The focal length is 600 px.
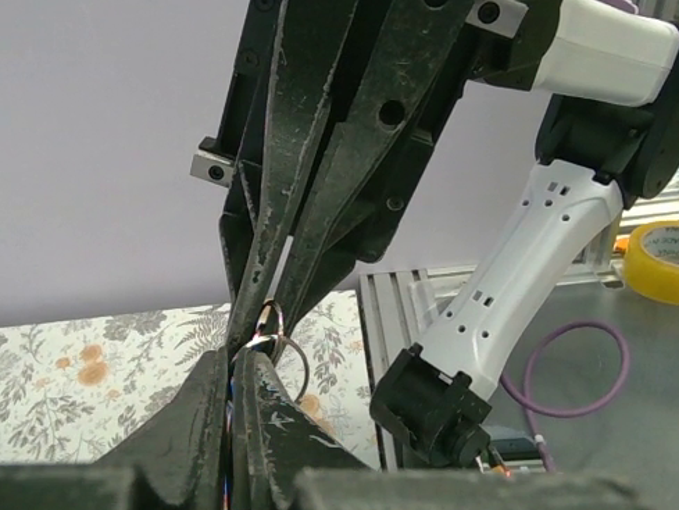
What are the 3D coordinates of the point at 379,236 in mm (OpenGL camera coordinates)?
(13, 6, -218)

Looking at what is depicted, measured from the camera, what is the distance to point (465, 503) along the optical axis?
0.033 metres

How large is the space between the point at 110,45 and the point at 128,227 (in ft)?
0.760

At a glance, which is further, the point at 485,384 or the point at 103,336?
the point at 103,336

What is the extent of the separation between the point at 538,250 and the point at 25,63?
55.1cm

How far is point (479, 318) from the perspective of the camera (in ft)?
1.600

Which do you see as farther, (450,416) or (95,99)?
(95,99)

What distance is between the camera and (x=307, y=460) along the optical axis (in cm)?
7.9

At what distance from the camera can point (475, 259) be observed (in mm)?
840

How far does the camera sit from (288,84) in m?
0.164

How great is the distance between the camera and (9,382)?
0.715 m

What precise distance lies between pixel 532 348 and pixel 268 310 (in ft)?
1.967

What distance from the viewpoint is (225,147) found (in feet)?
0.720

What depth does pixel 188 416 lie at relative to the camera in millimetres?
93

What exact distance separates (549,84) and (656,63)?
0.119 m

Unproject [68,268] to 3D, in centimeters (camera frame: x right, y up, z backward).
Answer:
(-37.4, -1.8, -78.1)

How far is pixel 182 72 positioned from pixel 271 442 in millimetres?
629

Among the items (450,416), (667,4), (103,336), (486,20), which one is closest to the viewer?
(486,20)

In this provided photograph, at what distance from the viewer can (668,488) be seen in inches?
21.99

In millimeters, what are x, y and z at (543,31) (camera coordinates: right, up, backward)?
(93, 103, -299)

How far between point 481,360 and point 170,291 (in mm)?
487

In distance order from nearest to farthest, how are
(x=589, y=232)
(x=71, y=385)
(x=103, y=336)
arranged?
(x=589, y=232)
(x=71, y=385)
(x=103, y=336)

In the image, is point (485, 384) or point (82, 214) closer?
point (485, 384)
